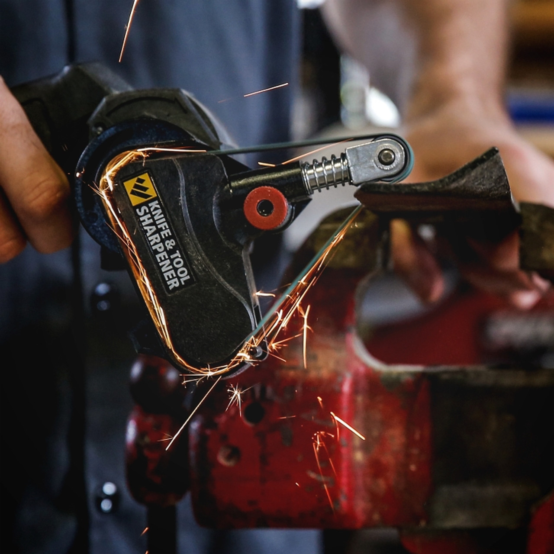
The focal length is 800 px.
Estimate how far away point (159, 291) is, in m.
0.31
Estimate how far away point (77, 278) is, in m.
0.46
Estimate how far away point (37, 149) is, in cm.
34.2
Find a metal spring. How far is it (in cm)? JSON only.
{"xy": [326, 173], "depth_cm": 30.0}
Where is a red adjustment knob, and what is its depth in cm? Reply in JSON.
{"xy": [266, 207], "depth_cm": 30.7}
